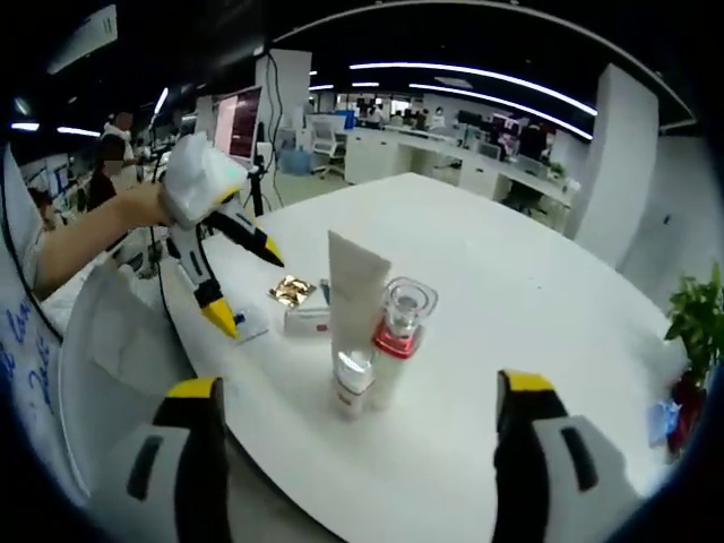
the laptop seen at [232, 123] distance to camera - 56.0 centimetres
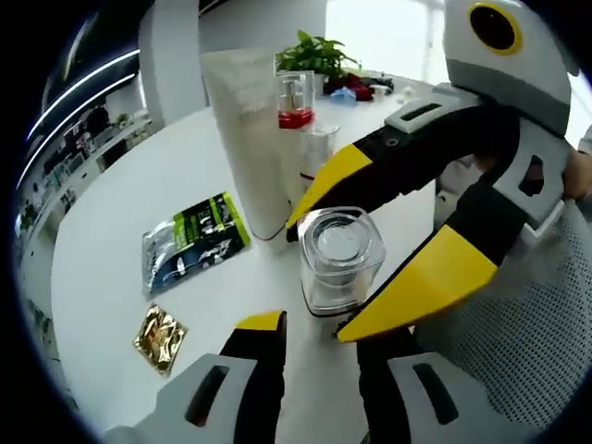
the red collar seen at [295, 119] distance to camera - 13.9 centimetres
